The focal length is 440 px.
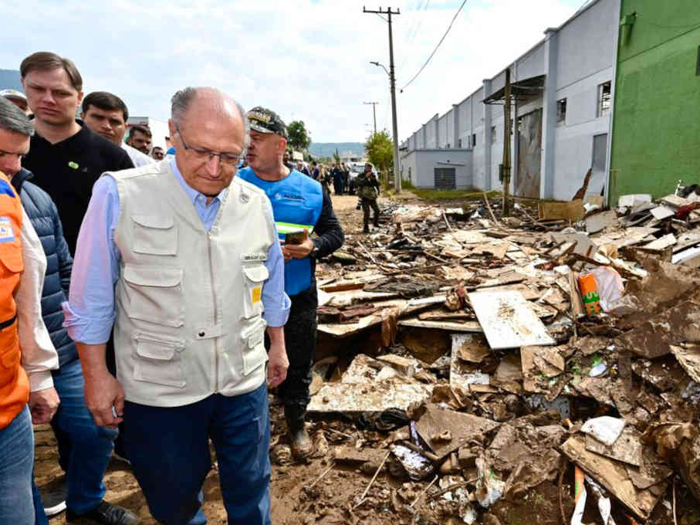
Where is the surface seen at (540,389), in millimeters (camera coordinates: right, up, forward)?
(1653, -1099, 3721)

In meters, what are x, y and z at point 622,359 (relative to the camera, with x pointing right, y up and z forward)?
(2.38, -0.85, 3.73)

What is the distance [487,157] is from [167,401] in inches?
1292

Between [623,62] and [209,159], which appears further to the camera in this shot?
[623,62]

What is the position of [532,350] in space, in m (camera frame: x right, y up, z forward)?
(1.75, -0.84, 4.10)

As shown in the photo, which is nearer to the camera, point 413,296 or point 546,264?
point 413,296

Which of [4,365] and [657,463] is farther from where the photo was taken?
[657,463]

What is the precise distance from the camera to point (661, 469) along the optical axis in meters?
2.63

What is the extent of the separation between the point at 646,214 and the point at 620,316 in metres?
6.93

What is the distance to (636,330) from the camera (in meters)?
3.79

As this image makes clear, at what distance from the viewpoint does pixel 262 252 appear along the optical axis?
2.06 m

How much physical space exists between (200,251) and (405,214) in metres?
14.4

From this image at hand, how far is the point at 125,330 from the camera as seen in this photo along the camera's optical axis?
6.23ft

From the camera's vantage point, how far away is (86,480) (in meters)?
2.73

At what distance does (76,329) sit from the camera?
1.81m

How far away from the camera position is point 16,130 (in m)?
2.13

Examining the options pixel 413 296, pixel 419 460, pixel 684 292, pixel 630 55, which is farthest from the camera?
pixel 630 55

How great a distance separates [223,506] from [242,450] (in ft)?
3.93

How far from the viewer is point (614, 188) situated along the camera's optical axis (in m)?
15.9

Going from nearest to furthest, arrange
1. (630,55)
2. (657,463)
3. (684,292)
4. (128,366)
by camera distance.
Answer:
(128,366), (657,463), (684,292), (630,55)

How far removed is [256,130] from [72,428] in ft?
6.93

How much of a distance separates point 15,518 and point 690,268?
5533 millimetres

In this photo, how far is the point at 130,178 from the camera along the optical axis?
5.98 ft
